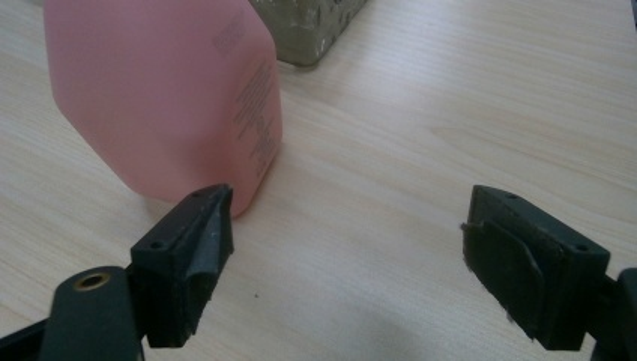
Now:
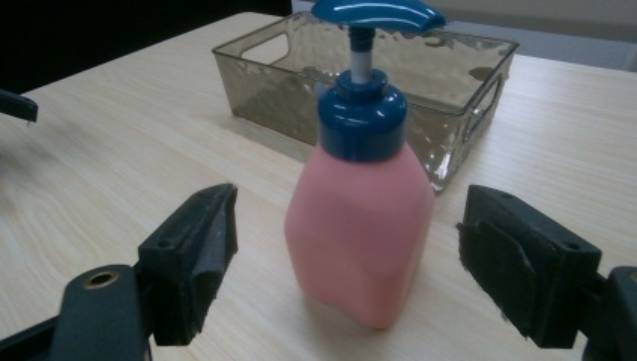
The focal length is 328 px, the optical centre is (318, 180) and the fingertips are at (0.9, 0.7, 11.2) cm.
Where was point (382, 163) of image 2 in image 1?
out of view
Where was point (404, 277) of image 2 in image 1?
[235, 148]
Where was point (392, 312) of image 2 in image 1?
[241, 197]
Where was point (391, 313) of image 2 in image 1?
[240, 199]
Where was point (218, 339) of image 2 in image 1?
[19, 263]
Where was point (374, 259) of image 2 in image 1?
[178, 120]
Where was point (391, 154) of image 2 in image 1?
out of view
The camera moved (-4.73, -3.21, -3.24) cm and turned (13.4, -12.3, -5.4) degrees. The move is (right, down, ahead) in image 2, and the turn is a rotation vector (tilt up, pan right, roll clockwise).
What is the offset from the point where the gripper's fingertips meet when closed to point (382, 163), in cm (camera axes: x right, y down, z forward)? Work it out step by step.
Same point in image 1: out of view, so can't triangulate
Depth ≈ 13.1 cm
Right of the camera = (x - centre x) × depth / focal length = (382 - 318) × 13.1 / 328 = 2.6 cm
Down from the camera = (y - centre y) × depth / focal length = (163 - 180) × 13.1 / 328 = -0.7 cm
From the fingertips = (right, down, depth) - fingertips = (2.6, -0.7, 13.1) - (0.9, 0.7, 11.2) = (1.7, -1.4, 1.9) cm
Would the fingertips close on that exact spot? no
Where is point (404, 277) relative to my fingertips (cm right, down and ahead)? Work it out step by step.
Same point in image 1: (235, 148)
Lens distortion: small
Without the rotation = (235, 148) rotated by (-13.4, 12.3, 5.4) degrees = (307, 221)
Shift in x = 307 - 404 = -97 px
Pixels from centre = 307 - 318 = -11 px
Depth = (focal length × move right - pixels from centre × move ahead) / shift = (328 × (-4.73) - (-11) × (-3.24)) / (-97) = (-1551.44 - 35.64) / (-97) = -1587.08 / (-97) = 16.4 cm
Right of the camera = (x - centre x) × depth / focal length = (404 - 318) × 16.4 / 328 = 4.3 cm
Down from the camera = (y - centre y) × depth / focal length = (277 - 180) × 16.4 / 328 = 4.8 cm
From the fingertips = (right, down, depth) - fingertips = (4.3, 4.8, 16.4) - (0.9, 0.7, 11.2) = (3.4, 4.1, 5.2) cm
Would the fingertips close on that exact spot? no
